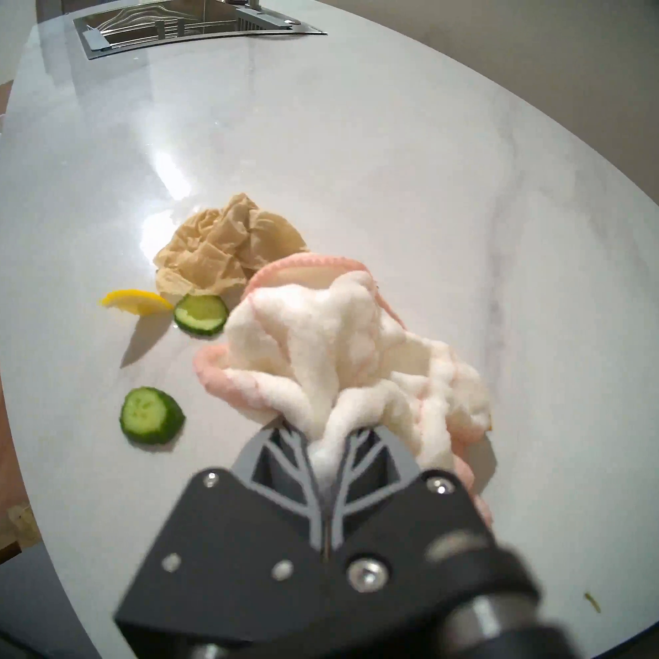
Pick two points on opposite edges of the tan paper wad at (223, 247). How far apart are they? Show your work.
Actual size ≈ 8.2 cm
Edge pixels: (156, 287), (280, 215)
Size in pixels = √((280 − 156)² + (287 − 215)²) = 143 px
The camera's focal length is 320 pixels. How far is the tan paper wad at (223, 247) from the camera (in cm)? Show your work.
Depth = focal length × actual size / size in pixels = 320 × 8.2 / 143 = 18.3 cm
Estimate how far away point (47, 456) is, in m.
0.125
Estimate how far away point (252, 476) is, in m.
0.075
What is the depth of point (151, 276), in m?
0.188
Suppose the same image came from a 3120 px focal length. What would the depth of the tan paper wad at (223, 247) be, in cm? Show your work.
Depth = focal length × actual size / size in pixels = 3120 × 8.2 / 143 = 178.9 cm
